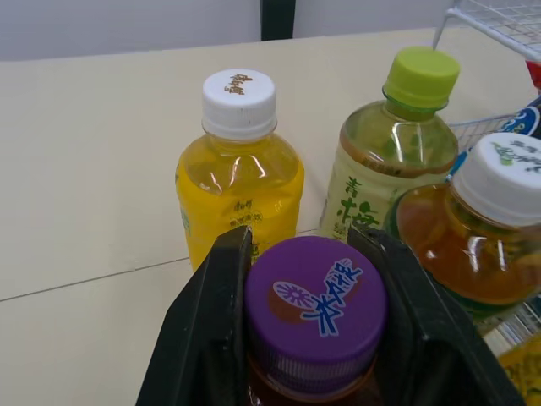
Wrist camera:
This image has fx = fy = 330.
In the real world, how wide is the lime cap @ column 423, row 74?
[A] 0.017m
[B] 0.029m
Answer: [B]
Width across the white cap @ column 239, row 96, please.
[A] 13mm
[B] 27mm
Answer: [B]
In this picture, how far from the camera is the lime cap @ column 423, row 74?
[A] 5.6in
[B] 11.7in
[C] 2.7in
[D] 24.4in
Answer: [A]
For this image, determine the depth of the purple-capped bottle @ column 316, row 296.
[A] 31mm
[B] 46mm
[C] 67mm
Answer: [C]
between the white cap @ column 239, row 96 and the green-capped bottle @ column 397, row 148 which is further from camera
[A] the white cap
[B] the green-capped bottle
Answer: [B]
